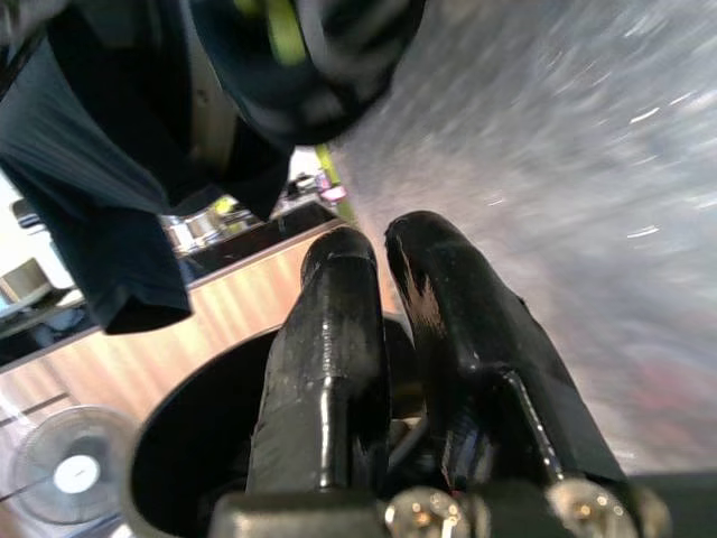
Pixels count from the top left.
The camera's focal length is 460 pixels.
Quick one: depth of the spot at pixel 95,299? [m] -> 0.564m
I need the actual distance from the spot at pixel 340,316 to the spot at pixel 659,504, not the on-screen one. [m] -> 0.045m
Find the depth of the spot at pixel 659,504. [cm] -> 5.4cm
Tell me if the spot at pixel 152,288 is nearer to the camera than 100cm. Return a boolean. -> true
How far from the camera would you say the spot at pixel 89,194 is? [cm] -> 53.1cm
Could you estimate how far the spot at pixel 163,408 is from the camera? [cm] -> 46.0cm
